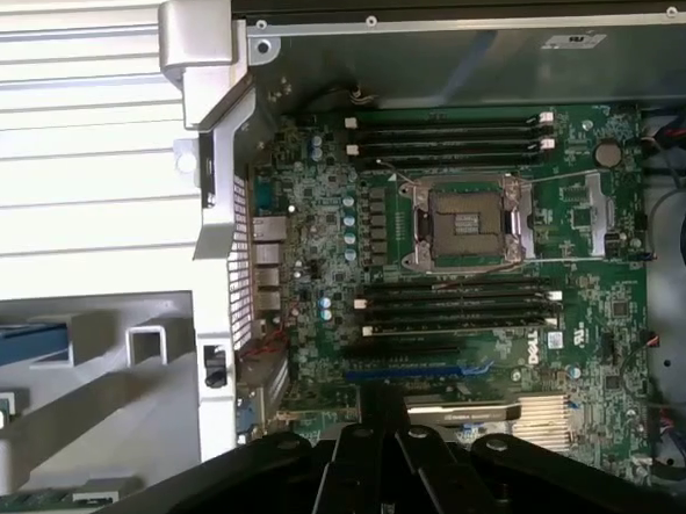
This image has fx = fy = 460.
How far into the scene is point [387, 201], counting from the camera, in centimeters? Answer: 35.9 centimeters or so.
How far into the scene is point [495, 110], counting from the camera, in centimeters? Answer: 35.4 centimeters or so.
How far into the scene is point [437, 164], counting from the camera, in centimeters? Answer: 35.6 centimeters or so.
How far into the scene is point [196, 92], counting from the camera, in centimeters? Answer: 20.9 centimeters or so.
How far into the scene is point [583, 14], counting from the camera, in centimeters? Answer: 20.7 centimeters or so.
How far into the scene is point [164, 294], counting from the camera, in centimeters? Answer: 37.5 centimeters or so.
